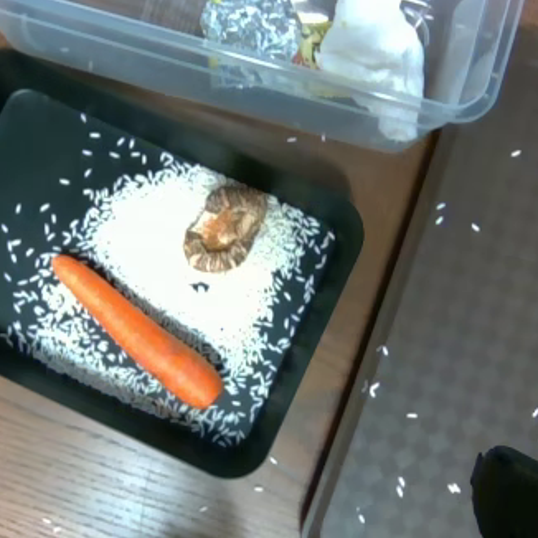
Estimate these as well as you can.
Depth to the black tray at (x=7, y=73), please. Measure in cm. about 36.2 centimetres
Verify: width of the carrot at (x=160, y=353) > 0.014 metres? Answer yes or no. yes
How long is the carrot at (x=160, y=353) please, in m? about 0.139 metres
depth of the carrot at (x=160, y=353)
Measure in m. about 0.338 metres
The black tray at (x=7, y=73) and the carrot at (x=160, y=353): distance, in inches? about 8.6 inches
